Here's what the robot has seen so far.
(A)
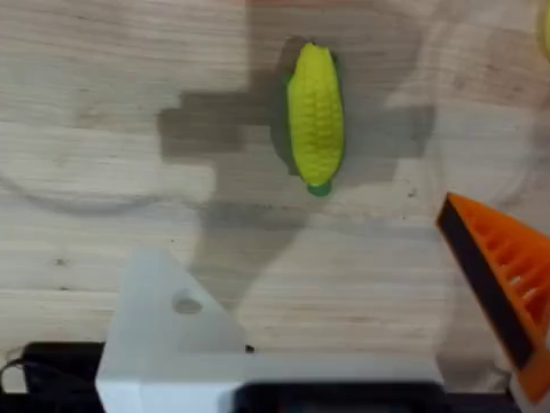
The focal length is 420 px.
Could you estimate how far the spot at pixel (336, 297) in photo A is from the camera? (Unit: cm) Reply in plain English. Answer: Estimated at 34.6cm.
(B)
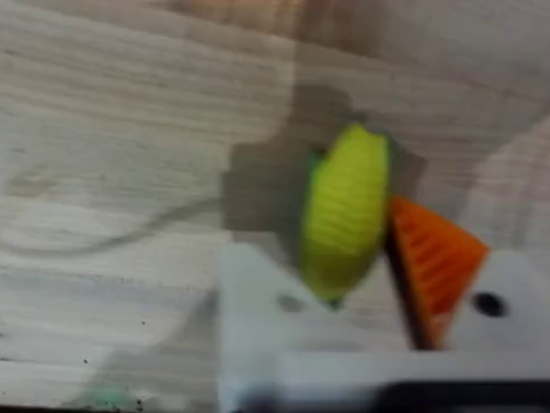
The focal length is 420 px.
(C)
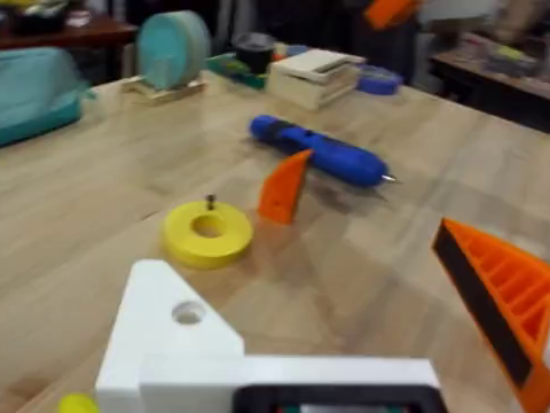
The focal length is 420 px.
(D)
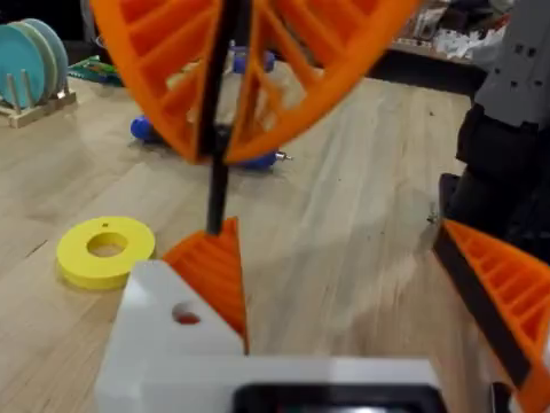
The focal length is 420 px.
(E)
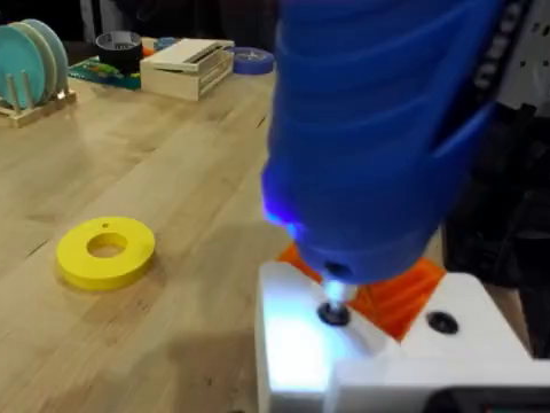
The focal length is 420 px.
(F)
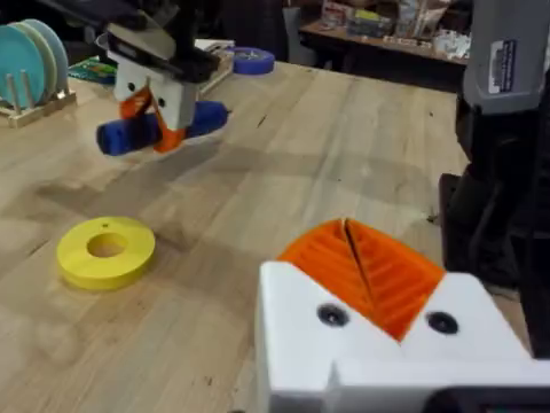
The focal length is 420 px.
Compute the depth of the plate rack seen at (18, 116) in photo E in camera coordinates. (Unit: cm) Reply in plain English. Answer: Approximately 58.2cm.
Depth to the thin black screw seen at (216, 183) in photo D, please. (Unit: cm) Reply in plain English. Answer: I'd estimate 13.7cm.
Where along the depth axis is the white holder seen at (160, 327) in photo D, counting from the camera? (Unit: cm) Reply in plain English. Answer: Approximately 10.2cm.
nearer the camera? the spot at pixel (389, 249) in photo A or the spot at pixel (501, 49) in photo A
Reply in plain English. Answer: I'd say the spot at pixel (501, 49) in photo A.
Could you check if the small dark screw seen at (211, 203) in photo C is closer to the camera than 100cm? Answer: Yep.
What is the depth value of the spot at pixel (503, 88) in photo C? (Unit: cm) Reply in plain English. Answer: Approximately 204.9cm.
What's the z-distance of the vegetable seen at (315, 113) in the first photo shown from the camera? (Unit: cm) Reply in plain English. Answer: I'd say 24.1cm.
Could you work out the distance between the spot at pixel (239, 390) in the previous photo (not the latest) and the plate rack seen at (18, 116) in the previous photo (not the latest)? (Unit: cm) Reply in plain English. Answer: Straight line: 52.0cm.
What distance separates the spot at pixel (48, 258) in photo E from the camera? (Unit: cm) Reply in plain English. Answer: Close to 38.0cm.
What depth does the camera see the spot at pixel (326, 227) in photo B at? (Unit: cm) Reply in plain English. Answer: Roughly 17.9cm from the viewpoint.
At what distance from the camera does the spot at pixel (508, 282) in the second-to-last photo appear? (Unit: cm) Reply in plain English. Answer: I'd say 42.0cm.
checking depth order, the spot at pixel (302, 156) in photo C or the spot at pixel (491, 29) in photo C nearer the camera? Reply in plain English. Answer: the spot at pixel (302, 156) in photo C
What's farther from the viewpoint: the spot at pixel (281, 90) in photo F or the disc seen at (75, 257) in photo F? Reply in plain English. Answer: Looks like the spot at pixel (281, 90) in photo F.
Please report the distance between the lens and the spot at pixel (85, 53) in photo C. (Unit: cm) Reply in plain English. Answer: Roughly 289.3cm.
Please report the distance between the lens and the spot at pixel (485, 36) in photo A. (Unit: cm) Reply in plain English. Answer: 27.4cm.
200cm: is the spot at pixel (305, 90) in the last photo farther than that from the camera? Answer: Nope.
